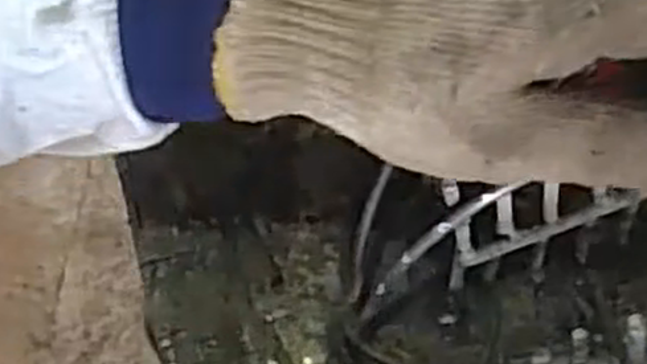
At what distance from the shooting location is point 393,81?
269 millimetres

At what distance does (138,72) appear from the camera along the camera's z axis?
30.2 centimetres

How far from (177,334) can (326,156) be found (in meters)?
0.102

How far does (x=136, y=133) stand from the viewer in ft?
1.008

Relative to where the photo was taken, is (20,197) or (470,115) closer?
(470,115)

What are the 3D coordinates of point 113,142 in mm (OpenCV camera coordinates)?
(-65, -12, 316)

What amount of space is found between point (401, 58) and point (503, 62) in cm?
2.7

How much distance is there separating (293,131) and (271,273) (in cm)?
6.9

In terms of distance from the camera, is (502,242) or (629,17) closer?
(629,17)

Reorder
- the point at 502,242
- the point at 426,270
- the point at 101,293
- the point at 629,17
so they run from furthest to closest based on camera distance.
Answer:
the point at 101,293 > the point at 426,270 > the point at 502,242 > the point at 629,17

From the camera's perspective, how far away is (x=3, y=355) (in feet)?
4.668

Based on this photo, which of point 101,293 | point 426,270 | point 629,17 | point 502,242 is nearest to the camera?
point 629,17

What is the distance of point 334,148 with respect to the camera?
452 mm

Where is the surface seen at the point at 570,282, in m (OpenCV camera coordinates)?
(0.104, 0.042, 0.411)

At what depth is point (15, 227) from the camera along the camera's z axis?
1505 mm

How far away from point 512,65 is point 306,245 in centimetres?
18.6

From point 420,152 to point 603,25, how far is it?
6.2 centimetres

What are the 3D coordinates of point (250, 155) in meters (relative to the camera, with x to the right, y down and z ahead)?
(-0.032, -0.012, 0.455)

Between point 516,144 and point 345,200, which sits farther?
point 345,200

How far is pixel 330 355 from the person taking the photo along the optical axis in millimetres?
409

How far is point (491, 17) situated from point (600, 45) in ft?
0.116

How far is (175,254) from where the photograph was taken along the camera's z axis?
16.98 inches

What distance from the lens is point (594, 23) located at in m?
0.266
